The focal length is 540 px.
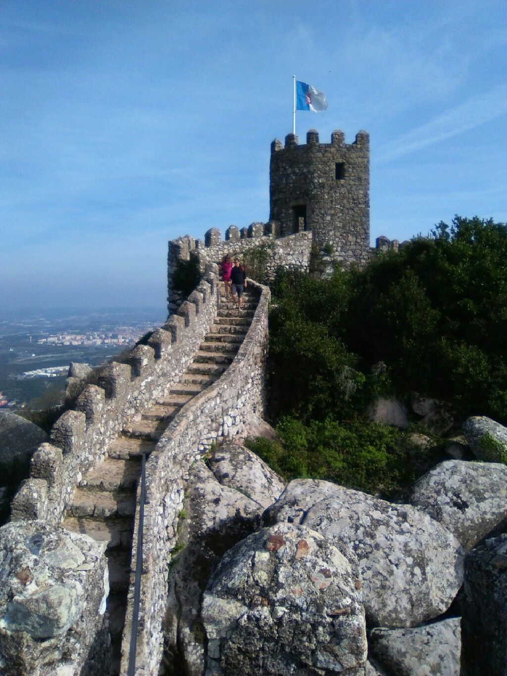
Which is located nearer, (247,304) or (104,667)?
(104,667)

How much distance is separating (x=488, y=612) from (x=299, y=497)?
268 cm

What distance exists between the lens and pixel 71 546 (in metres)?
4.79

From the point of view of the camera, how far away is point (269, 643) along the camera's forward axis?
182 inches

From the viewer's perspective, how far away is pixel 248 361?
1182cm

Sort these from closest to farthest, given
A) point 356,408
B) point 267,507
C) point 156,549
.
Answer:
point 156,549 → point 267,507 → point 356,408

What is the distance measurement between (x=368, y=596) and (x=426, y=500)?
7.23 feet

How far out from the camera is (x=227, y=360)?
1205 cm

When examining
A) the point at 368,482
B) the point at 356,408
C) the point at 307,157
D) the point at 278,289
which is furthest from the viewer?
the point at 307,157

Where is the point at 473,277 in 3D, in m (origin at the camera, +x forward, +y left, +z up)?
(13.64, -5.51, 1.51)

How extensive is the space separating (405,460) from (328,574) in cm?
710

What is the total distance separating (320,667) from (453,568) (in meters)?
3.06

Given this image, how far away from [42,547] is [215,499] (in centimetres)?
361

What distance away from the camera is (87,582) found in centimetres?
470

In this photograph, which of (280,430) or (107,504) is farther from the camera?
(280,430)

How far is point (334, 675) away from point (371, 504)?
314 cm

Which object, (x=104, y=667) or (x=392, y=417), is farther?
(x=392, y=417)

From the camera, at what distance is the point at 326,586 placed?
15.8 feet

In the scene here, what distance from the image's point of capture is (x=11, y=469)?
10.1m

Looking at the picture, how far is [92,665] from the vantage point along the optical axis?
488cm

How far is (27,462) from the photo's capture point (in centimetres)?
1012

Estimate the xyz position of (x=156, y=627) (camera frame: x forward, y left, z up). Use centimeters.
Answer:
(620, 111, -330)

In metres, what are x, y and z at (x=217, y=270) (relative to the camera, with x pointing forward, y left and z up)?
(15.27, 1.01, 1.90)
